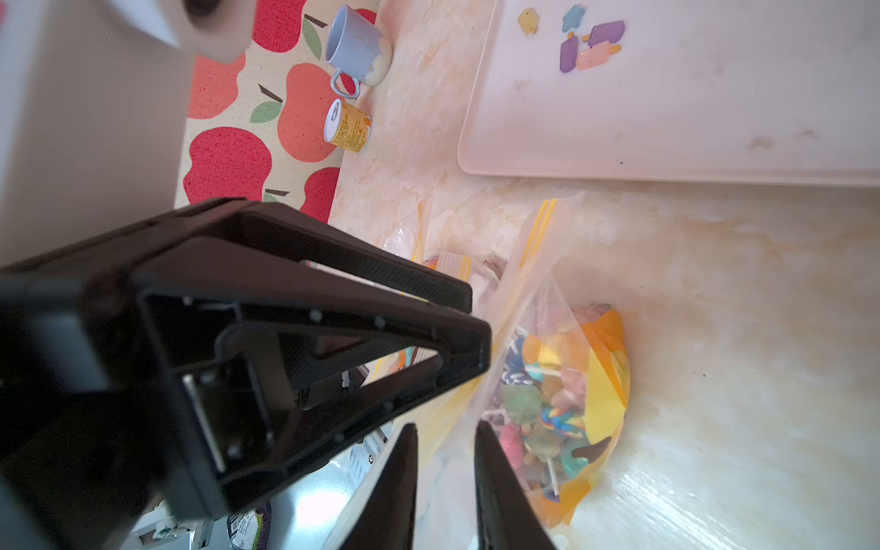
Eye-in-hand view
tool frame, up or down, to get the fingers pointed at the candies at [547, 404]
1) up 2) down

2) down

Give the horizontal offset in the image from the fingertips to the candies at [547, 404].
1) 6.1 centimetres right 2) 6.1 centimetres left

1) 6.1 centimetres right

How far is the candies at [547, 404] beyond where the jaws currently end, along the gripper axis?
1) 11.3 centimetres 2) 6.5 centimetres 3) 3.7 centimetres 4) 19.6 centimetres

2) 6.5 centimetres

